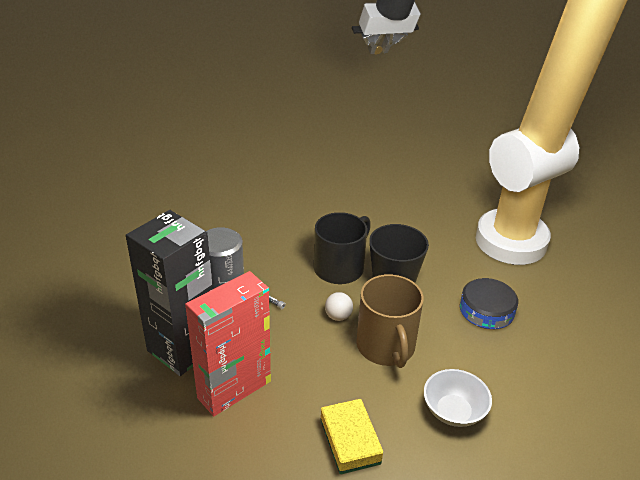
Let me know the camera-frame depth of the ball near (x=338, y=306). 1032 millimeters
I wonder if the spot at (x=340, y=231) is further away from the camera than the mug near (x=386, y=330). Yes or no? Yes
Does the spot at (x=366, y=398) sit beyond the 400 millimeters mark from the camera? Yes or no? Yes
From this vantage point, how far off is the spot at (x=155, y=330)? 946 millimeters
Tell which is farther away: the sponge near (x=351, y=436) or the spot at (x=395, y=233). The spot at (x=395, y=233)
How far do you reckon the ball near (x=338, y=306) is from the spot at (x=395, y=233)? 162 millimeters
